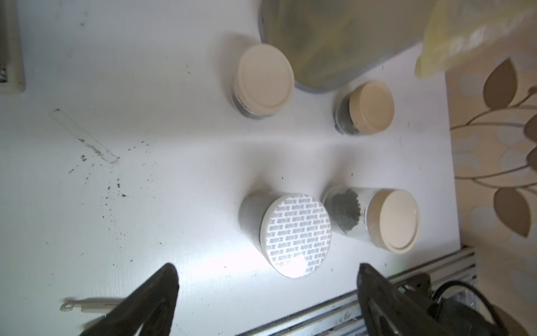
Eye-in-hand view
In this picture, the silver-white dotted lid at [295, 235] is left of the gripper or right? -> Right, I think.
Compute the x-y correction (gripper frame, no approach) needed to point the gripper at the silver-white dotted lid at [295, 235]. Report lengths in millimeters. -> You'd move 29 mm to the right and 61 mm down.
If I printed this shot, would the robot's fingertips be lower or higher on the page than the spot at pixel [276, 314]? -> The robot's fingertips are higher in the shot.
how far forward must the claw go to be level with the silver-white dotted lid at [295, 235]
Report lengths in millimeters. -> It's 84 mm.
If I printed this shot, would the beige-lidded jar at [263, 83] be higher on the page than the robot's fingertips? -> Yes.
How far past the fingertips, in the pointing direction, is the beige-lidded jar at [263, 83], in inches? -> 8 in more.
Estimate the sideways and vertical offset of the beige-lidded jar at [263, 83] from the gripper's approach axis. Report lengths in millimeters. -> Aligning the claw with the beige-lidded jar at [263, 83] in the gripper's frame takes 5 mm to the left and 70 mm up.
